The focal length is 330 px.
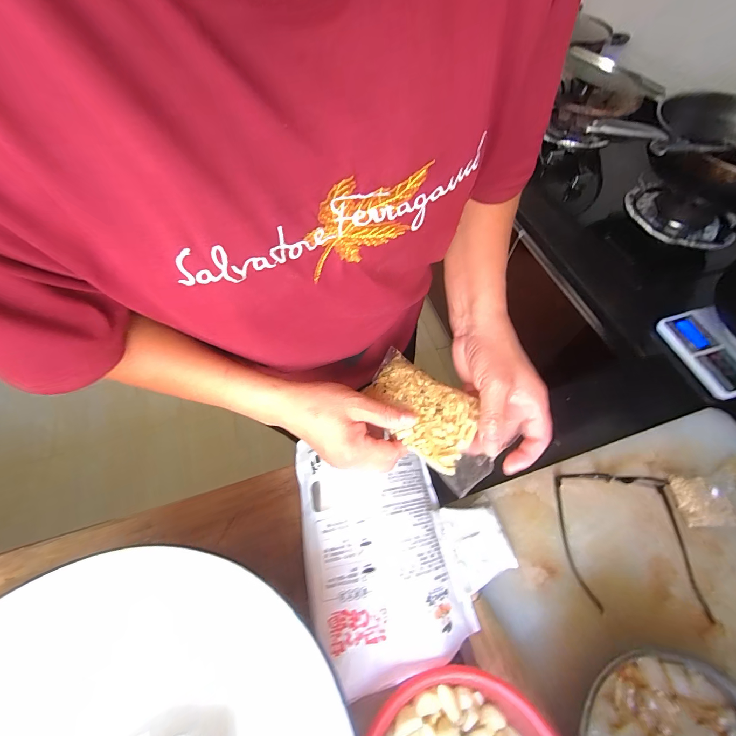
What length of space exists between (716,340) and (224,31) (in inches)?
29.88

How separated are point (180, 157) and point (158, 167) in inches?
0.40

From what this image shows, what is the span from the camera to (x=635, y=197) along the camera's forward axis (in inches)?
30.54

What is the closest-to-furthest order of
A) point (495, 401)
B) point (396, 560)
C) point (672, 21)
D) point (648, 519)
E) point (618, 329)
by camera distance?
point (495, 401) → point (396, 560) → point (648, 519) → point (618, 329) → point (672, 21)

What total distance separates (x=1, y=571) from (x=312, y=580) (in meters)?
0.336

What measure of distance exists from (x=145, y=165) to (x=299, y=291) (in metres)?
0.092

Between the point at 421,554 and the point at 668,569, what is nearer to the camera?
the point at 421,554

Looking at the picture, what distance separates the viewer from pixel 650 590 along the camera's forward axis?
0.373 m

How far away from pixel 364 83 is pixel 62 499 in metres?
1.642

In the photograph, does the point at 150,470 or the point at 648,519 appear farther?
the point at 150,470

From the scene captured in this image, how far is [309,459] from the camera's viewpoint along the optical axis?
1.226 ft

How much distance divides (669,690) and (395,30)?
515 millimetres

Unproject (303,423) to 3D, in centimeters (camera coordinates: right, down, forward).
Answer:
(-5.5, 4.7, 27.8)

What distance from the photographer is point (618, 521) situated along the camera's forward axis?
40.7 cm

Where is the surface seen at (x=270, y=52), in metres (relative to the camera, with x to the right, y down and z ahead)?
(-0.038, -0.124, 0.128)

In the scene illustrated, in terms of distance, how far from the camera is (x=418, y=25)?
0.458 ft

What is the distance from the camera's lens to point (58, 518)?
1.170m

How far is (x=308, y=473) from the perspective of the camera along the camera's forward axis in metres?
0.370

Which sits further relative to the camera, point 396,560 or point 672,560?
point 672,560

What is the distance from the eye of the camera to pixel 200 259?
16.8 centimetres

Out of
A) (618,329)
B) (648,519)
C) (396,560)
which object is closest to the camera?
(396,560)

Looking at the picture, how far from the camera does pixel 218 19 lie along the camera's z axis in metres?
0.116

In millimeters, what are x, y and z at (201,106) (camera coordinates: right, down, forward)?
(-66, -103, 129)
